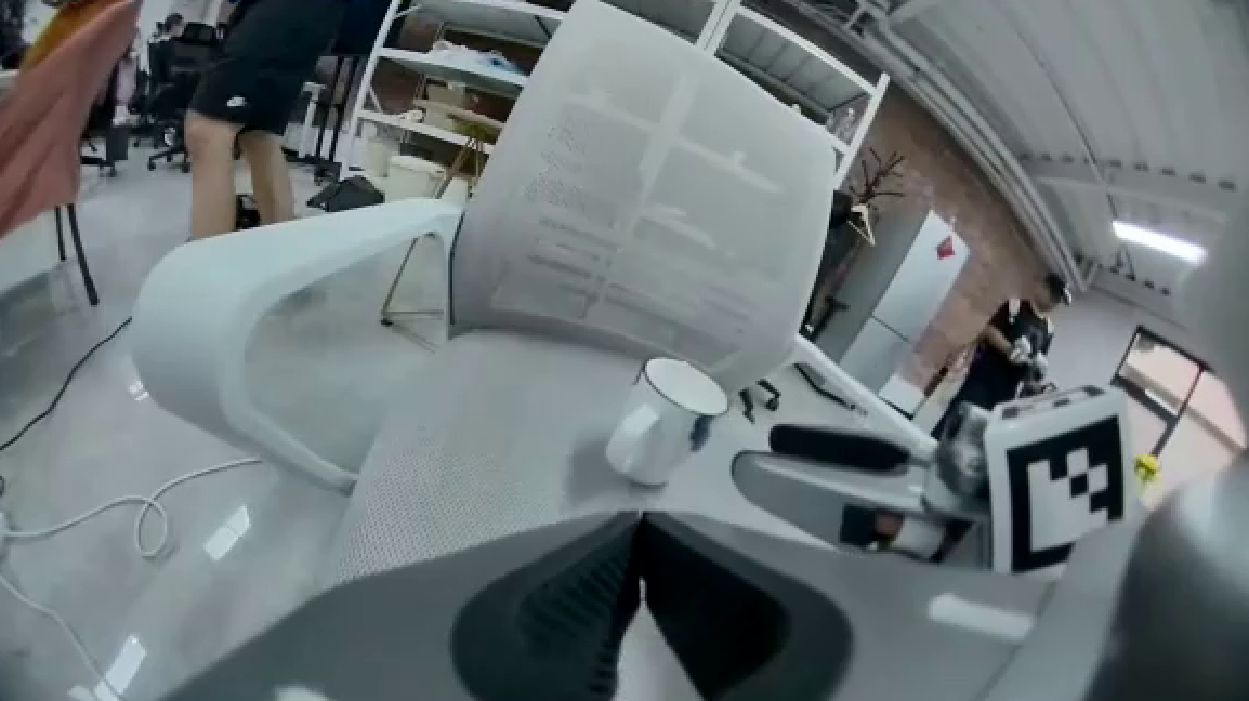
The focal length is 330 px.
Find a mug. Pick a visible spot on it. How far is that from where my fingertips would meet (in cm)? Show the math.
Where the fingertips would meet: at (658, 500), depth ≈ 11.0 cm
Mug: at (667, 422), depth ≈ 22.2 cm
Ahead = object depth − fingertip depth = 22.2 − 11.0 = 11.2 cm
Right of the fingertips ≈ 1.4 cm
Down from the fingertips ≈ -0.3 cm
Total distance = √(ahead² + right² + down²) = √(11.2² + 1.4² + (-0.3)²) = 11.3 cm
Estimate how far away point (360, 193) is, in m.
1.491
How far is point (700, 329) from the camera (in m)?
0.460
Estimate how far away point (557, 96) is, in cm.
29.3
